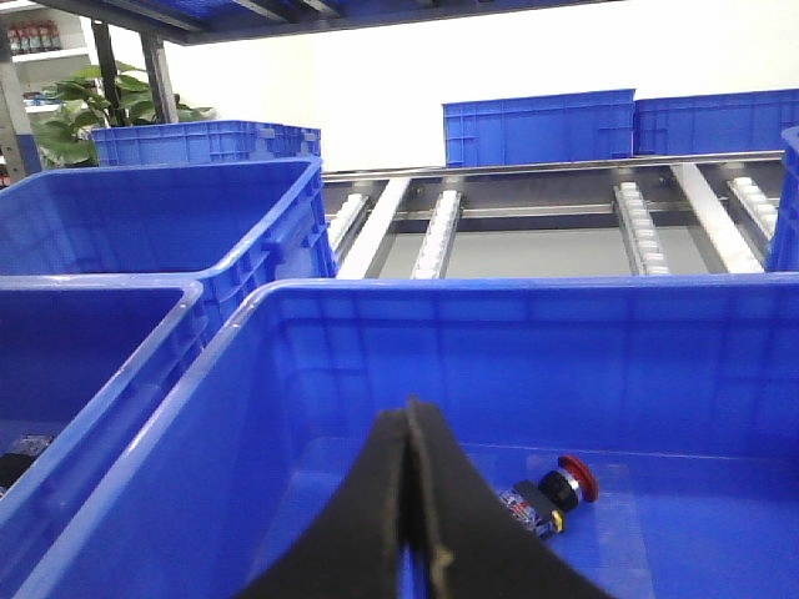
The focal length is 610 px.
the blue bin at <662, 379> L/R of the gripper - right
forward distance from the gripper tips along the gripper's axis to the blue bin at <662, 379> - 31.3 centimetres
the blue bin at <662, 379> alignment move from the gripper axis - 19.4 centimetres to the right and 15.8 centimetres down
